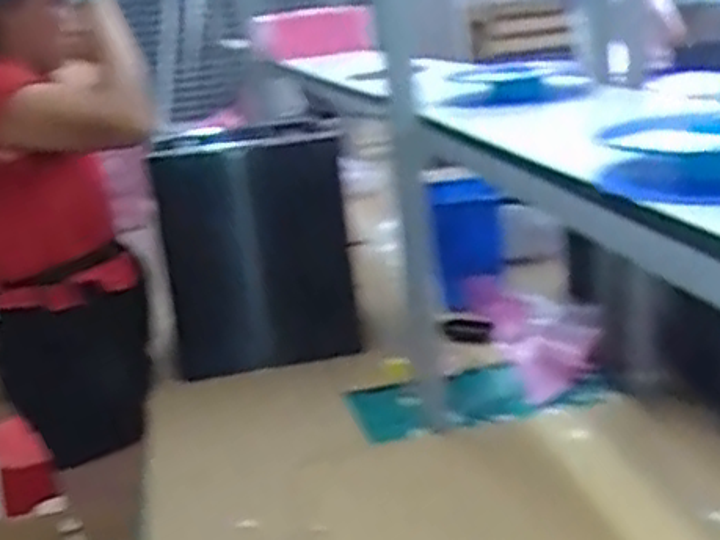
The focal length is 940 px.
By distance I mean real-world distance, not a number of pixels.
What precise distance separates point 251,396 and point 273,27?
4.284ft

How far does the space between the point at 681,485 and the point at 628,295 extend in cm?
30.2

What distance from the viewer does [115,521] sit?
56.47 inches

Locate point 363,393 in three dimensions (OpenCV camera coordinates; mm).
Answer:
(5, 197, 1497)

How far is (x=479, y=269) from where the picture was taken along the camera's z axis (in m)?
1.785

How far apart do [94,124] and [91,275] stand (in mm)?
304

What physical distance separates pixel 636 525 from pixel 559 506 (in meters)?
0.104

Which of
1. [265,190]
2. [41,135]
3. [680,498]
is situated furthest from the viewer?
[265,190]

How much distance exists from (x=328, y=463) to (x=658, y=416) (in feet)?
1.588

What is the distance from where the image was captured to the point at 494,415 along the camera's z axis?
1372 millimetres

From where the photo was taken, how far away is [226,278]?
159.6 centimetres

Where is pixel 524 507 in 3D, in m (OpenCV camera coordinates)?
(0.226, 0.326, 1.277)

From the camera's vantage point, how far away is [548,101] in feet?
4.162

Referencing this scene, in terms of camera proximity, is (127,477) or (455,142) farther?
(127,477)

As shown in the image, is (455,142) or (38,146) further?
(38,146)

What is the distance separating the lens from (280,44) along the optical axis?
264.9 cm

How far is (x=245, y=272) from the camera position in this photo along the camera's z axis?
1.606m

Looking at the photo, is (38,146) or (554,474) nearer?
(554,474)

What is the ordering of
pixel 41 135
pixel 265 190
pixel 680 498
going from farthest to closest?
pixel 265 190 → pixel 41 135 → pixel 680 498

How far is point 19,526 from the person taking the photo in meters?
1.414

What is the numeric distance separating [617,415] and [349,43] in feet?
5.802

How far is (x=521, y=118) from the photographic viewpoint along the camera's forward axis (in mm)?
1256

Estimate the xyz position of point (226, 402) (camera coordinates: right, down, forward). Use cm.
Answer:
(-22.3, 22.2, 157.8)
